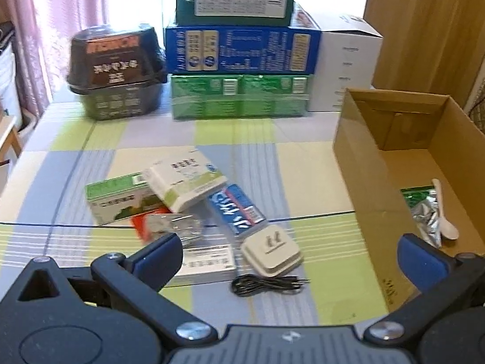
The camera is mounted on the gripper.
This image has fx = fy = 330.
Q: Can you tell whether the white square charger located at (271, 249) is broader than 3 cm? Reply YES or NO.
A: YES
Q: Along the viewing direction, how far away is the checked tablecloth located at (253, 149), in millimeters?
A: ~570 mm
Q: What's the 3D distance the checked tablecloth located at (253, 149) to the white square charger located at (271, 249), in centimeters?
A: ~22.4 cm
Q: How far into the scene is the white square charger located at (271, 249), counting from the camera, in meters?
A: ~0.388 m
